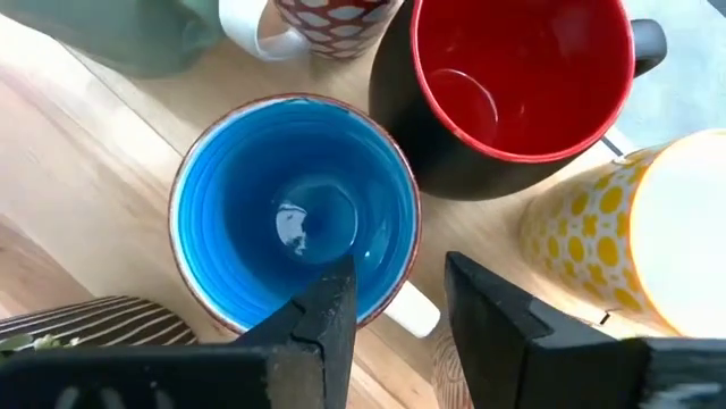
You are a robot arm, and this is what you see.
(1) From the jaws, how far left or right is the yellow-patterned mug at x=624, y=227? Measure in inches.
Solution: Something like 3.3 inches to the right.
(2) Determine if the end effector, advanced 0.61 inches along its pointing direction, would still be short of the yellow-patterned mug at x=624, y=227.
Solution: Yep.
